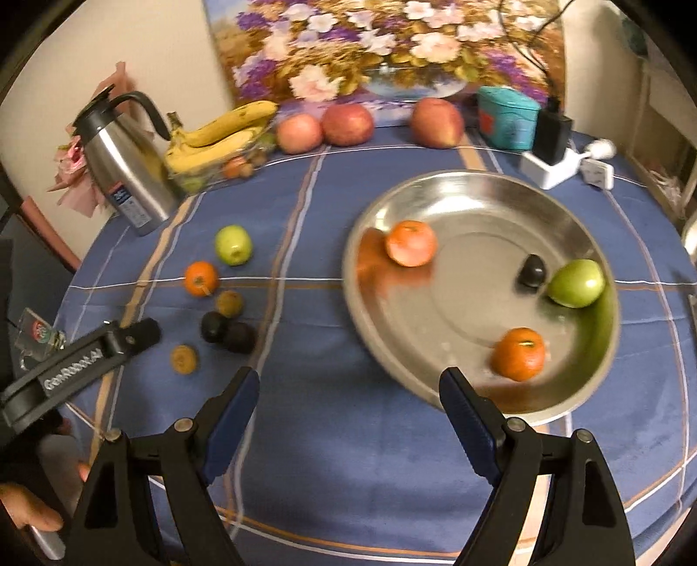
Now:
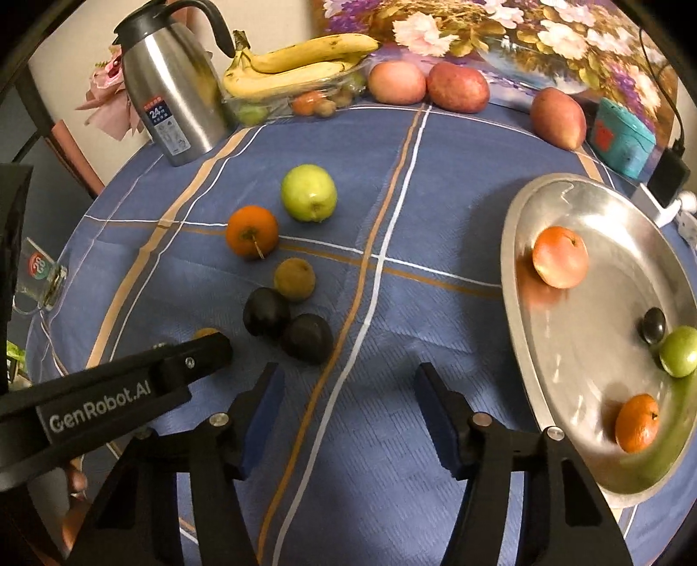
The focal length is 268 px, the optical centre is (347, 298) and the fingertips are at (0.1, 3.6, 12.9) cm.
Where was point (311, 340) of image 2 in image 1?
[241, 338]
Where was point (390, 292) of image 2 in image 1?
[291, 300]
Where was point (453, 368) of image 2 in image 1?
[331, 339]
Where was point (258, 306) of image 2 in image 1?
[207, 323]
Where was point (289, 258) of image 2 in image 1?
[224, 292]
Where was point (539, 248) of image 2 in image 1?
[389, 242]
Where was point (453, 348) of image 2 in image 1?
[332, 326]
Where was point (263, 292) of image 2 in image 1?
[209, 315]
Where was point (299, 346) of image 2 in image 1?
[233, 343]
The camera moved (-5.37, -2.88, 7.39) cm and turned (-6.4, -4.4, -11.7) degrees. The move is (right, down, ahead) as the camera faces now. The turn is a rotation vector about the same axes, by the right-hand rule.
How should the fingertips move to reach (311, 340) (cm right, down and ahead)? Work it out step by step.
Same point in image 1: (241, 338)
Lens distortion: small
With the camera's turn undone = (241, 338) rotated by (6.4, 4.4, 11.7) degrees = (262, 288)
Parallax in y = 288 - 340 = -52 px
Pixels from centre = 288 - 298 = -10 px
Depth = (focal length * move down - pixels from centre * move ahead) / parallax = (268 * (-2.88) - (-10) * 7.39) / (-52) = (-771.84 - (-73.9)) / (-52) = -697.94 / (-52) = 13.4 cm
Right of the camera = (x - centre x) * depth / focal length = (311 - 347) * 13.4 / 268 = -1.8 cm
Down from the camera = (y - centre y) * depth / focal length = (340 - 298) * 13.4 / 268 = 2.1 cm
From the fingertips = (right, down, depth) - fingertips = (-1.8, 2.1, 13.4) - (0.1, 3.6, 12.9) = (-1.9, -1.5, 0.5) cm
Would closing now pinch that exact spot? maybe
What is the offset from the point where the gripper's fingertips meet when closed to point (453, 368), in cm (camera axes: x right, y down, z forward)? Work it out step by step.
Same point in image 1: (331, 339)
Lens distortion: too large to triangulate
Estimated depth ≈ 12.7 cm
Right of the camera ≈ 5.5 cm
Down from the camera ≈ 3.6 cm
From the fingertips = (right, down, depth) - fingertips = (5.5, 3.6, 12.7) - (0.1, 3.6, 12.9) = (5.4, 0.0, -0.2) cm
Would closing now pinch that exact spot? no
